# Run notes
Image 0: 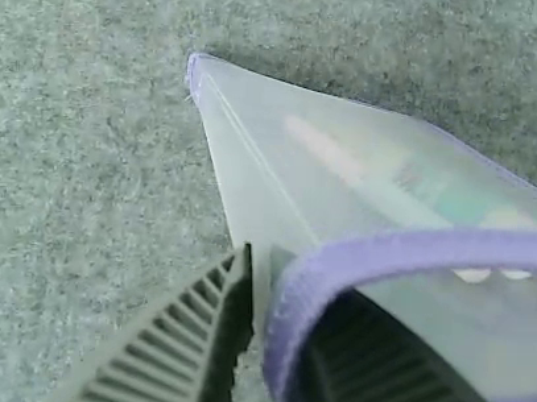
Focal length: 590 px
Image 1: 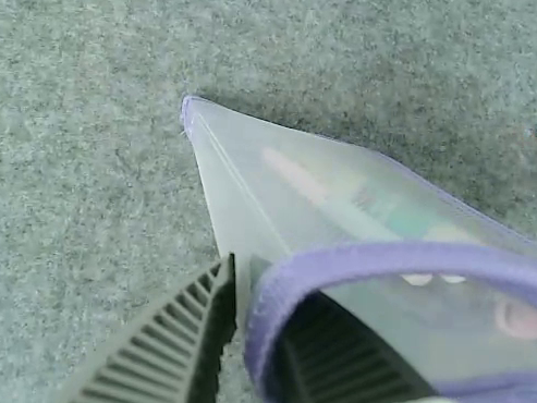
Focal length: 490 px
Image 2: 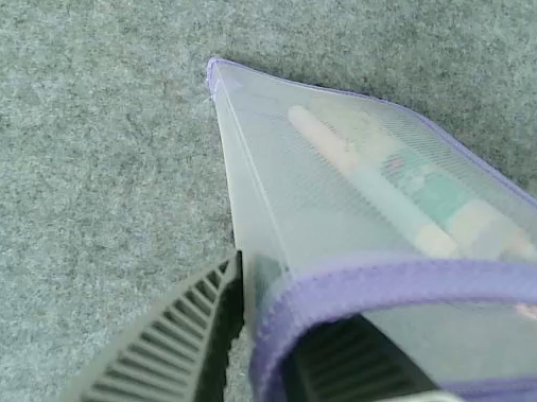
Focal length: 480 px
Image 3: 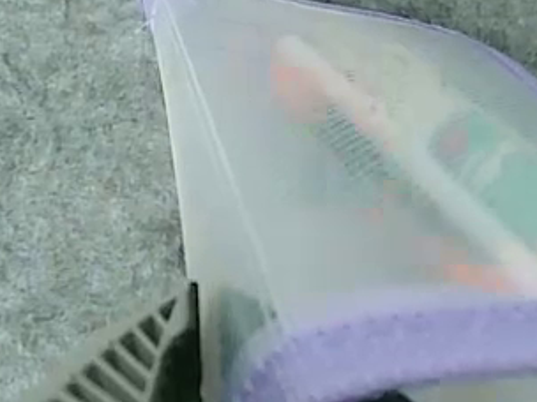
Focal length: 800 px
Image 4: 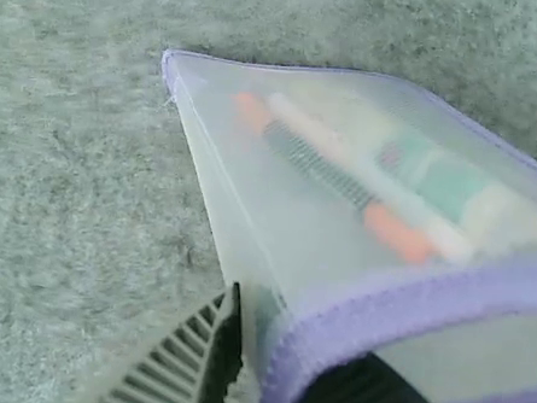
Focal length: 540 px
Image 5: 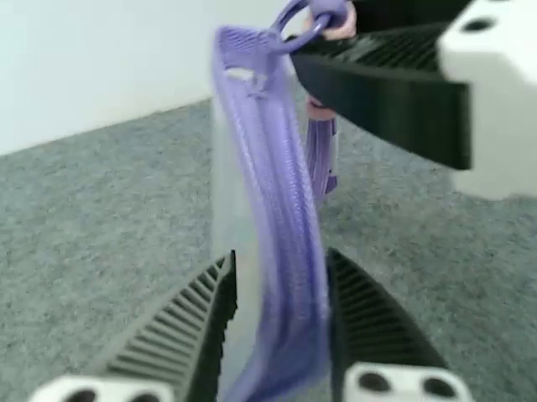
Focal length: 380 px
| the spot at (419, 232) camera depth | 15.3 inches |
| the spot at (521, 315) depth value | 13.1 inches |
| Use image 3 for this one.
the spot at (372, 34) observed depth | 10.2 inches |
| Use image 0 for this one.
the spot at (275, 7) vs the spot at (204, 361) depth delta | 8.3 inches |
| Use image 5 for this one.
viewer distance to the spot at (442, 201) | 16.6 inches |
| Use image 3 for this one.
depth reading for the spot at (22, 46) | 10.9 inches |
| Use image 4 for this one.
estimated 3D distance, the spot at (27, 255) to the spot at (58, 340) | 1.8 inches |
